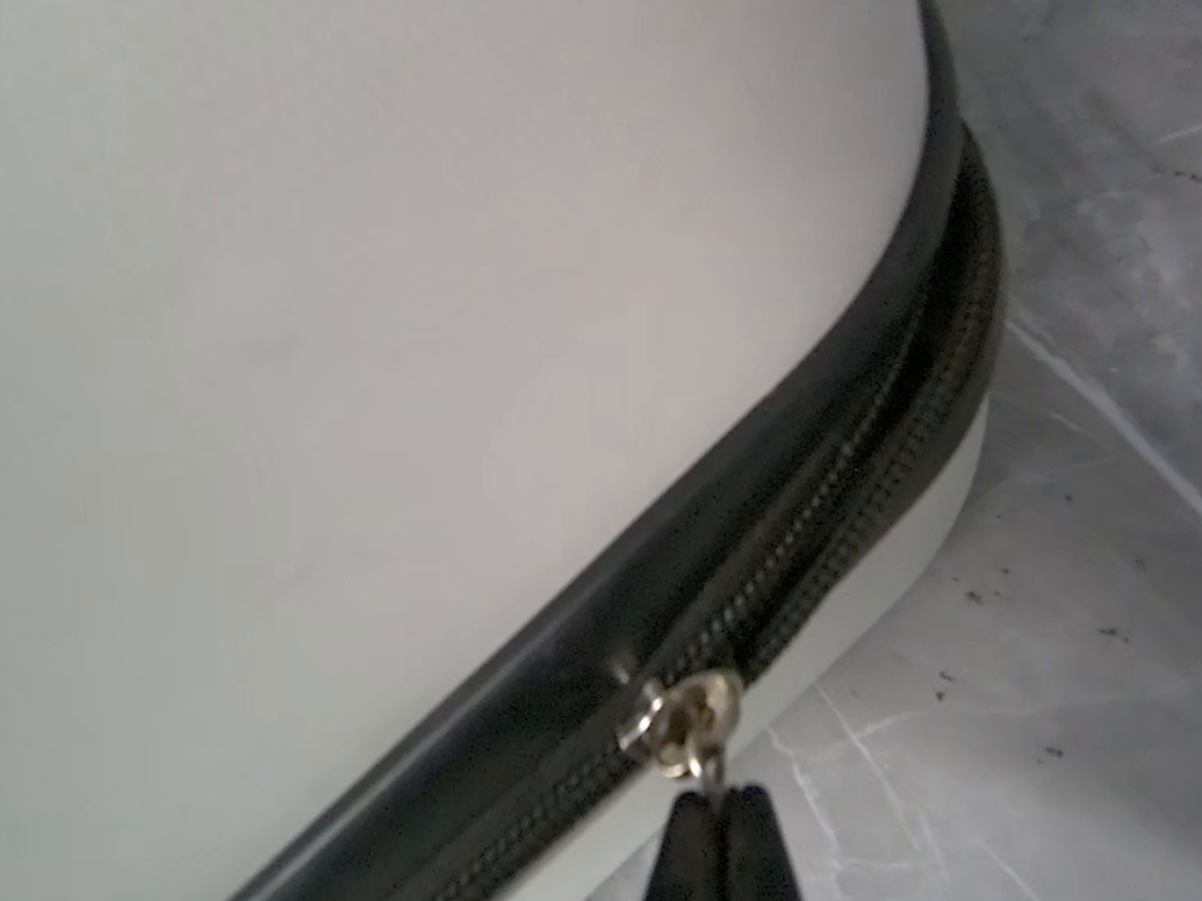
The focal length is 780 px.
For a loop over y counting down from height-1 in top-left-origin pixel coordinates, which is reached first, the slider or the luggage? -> The slider
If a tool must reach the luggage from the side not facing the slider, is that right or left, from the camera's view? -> Left
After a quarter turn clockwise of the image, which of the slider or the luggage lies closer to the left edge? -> The slider
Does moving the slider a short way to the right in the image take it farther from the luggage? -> Yes
